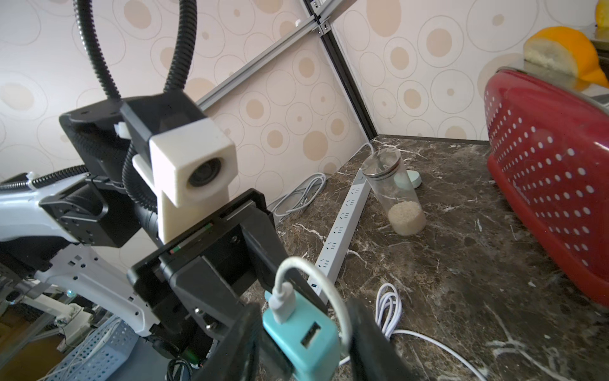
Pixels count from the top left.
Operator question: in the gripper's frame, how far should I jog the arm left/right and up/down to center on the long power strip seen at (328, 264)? right by 4.9 cm / down by 23.5 cm
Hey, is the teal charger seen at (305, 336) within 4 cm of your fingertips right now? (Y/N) Y
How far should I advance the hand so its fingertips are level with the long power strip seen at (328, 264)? about 26.6 cm
